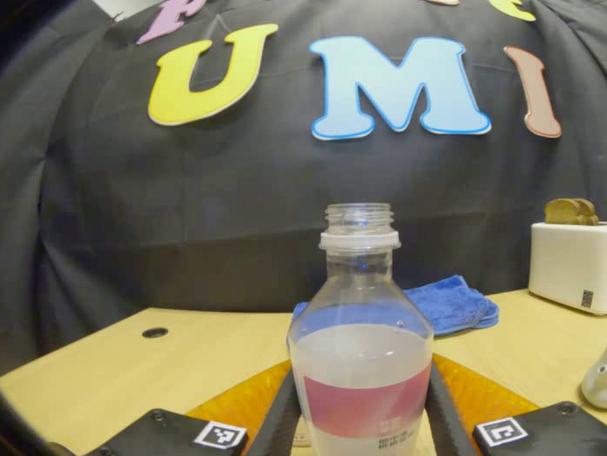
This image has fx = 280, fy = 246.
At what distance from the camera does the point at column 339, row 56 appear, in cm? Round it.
Approximately 50 cm
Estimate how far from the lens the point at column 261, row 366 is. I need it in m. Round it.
Approximately 0.34 m
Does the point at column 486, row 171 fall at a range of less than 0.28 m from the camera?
No
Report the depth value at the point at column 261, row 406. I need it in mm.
Approximately 88 mm
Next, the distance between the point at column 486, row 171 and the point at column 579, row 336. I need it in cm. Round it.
Approximately 40 cm
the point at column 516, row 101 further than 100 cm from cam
No
